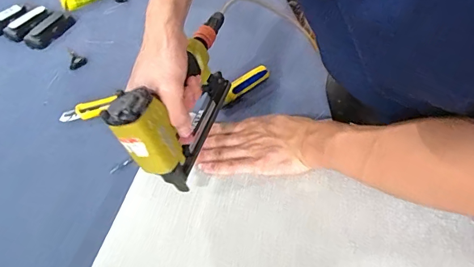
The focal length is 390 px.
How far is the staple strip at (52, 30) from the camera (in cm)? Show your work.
Edge pixels: (28, 47), (69, 14)
Actual span ≈ 11.1 cm
Apparent span = √((69 − 28)² + (47 − 14)²) = 53 px
Depth = focal length × actual span / apparent span = 390 × 11.1 / 53 = 81.7 cm
